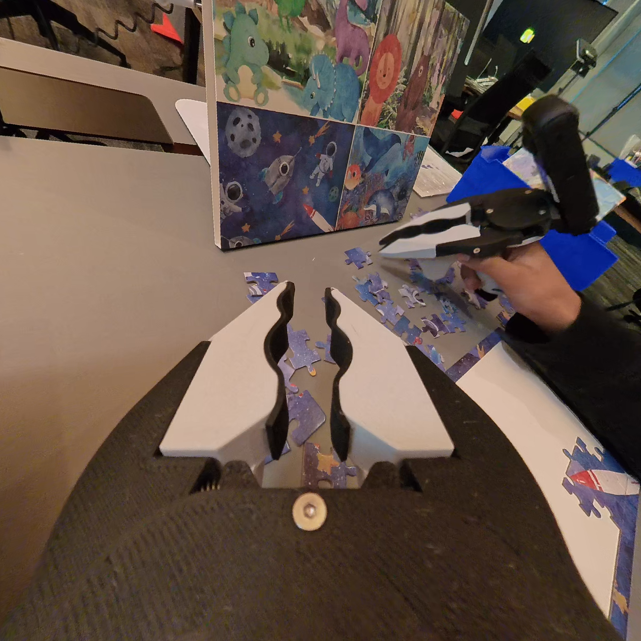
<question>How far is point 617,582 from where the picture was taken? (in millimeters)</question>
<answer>241</answer>
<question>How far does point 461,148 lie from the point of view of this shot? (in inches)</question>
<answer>83.5</answer>
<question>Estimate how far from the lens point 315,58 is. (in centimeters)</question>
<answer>22.3</answer>
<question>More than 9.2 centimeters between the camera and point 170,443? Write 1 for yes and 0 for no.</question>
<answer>0</answer>
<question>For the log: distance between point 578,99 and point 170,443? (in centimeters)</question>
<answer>701.5</answer>
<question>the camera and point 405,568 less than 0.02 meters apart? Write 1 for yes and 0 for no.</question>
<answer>0</answer>
